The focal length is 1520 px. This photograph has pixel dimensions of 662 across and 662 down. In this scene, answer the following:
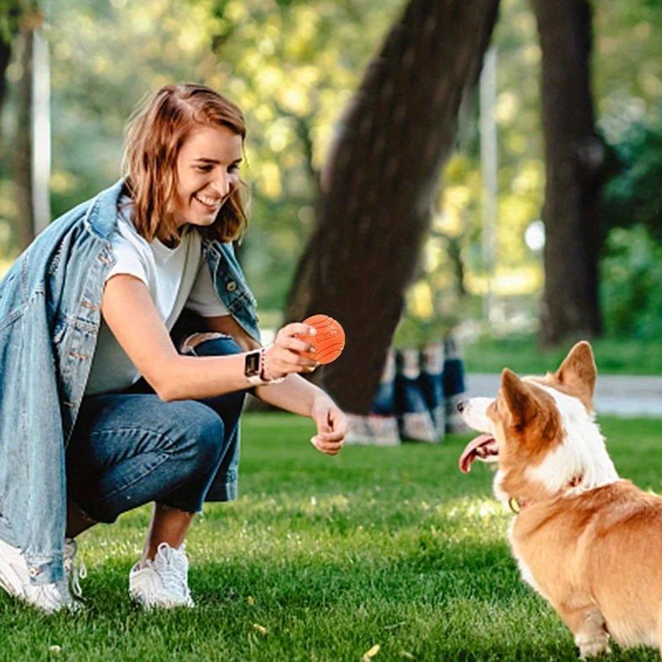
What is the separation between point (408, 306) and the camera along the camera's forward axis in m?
14.8

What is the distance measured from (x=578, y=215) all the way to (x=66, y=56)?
55.2 ft

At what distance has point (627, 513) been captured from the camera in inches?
162

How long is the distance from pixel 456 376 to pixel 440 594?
7.13 metres

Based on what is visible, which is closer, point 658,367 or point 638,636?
point 638,636

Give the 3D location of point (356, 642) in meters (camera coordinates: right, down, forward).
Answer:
(0.07, 0.90, 4.41)

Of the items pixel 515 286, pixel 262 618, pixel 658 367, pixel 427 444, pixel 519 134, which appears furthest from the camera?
pixel 515 286

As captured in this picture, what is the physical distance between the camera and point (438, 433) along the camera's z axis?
1214cm

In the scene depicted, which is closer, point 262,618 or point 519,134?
point 262,618

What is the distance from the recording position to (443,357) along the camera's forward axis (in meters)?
12.2

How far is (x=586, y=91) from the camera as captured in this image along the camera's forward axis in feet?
78.9

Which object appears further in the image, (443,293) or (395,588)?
(443,293)

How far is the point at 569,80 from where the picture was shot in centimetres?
2388

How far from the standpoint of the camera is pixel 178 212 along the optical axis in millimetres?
4790

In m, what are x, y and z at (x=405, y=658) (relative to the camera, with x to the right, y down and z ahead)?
(0.21, 0.90, 4.20)

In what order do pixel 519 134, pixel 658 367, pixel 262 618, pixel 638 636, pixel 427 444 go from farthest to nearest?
pixel 519 134 > pixel 658 367 > pixel 427 444 > pixel 262 618 > pixel 638 636

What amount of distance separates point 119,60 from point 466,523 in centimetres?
3759

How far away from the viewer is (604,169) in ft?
80.1

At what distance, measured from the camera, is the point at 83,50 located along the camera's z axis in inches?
1541

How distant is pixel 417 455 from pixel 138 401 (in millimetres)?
5745

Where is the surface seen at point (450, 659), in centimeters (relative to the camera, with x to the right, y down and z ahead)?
(33, 91, 420)

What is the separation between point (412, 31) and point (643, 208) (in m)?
16.3

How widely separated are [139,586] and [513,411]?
4.85 feet
